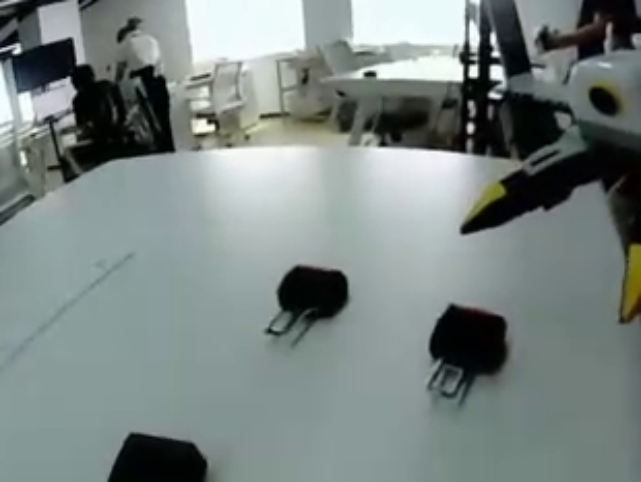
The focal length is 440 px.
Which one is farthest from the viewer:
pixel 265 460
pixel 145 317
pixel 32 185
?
pixel 32 185

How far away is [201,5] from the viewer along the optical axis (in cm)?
412.4

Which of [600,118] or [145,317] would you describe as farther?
[145,317]

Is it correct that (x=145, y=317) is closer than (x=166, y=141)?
Yes

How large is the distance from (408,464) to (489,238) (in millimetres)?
288

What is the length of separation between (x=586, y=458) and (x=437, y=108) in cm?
261.9

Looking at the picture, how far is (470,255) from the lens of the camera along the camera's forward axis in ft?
1.367

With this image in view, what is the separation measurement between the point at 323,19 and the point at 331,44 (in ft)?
5.759

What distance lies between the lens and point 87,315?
1.358 ft

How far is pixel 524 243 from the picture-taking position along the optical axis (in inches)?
16.82

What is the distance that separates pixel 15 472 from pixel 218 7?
4744 millimetres

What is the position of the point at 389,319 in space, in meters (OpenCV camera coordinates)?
(0.055, 0.062, 0.342)

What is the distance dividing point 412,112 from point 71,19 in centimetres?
468.3

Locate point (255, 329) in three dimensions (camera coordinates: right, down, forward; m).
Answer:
(-0.054, 0.072, 0.354)

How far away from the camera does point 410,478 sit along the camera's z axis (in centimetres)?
21.3

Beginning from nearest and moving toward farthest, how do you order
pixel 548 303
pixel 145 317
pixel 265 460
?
pixel 265 460
pixel 548 303
pixel 145 317

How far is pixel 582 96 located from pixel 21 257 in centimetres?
77.5

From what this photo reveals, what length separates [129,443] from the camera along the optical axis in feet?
0.725

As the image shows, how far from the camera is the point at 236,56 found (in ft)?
13.812

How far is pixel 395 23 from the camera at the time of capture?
3536 millimetres

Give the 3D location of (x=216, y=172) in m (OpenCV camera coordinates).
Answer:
(-0.190, -0.129, 0.783)

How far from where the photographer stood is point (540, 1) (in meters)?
2.815

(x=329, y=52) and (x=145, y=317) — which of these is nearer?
(x=145, y=317)
